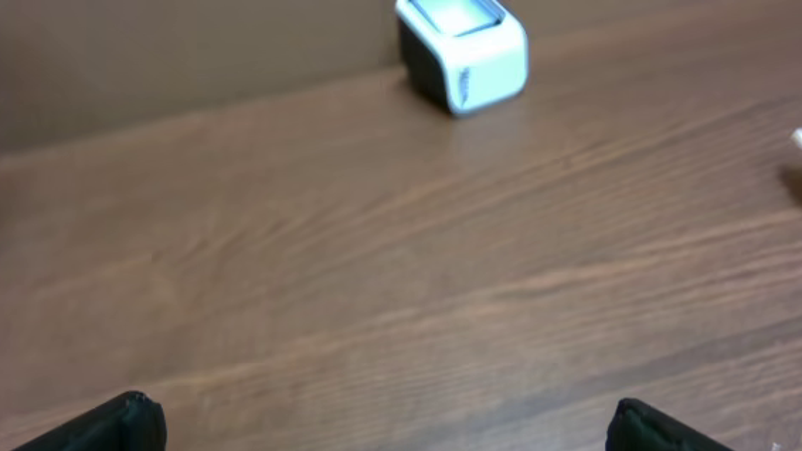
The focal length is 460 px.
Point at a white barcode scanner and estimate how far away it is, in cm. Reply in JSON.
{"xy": [465, 41], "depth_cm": 41.2}
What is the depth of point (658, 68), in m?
0.463
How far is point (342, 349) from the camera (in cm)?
25.7
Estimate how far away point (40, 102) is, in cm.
51.3
